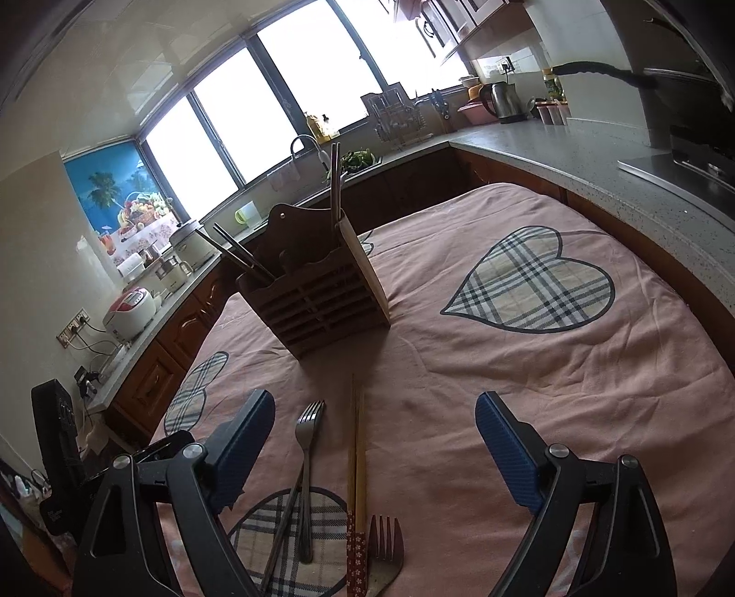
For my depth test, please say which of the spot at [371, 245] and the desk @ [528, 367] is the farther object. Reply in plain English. It's the spot at [371, 245].
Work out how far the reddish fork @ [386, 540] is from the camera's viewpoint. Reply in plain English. Estimated at 0.151 m.
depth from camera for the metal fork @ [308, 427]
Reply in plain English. About 0.261 m from the camera.
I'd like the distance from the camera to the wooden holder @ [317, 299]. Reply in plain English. It's 0.326 m away.
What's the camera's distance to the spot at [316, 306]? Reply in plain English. Roughly 0.331 m.
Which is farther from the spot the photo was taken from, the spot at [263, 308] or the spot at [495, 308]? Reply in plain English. The spot at [263, 308] is farther.
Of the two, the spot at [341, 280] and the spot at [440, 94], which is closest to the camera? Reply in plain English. The spot at [341, 280] is closest.
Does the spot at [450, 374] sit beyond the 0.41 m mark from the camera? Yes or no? no
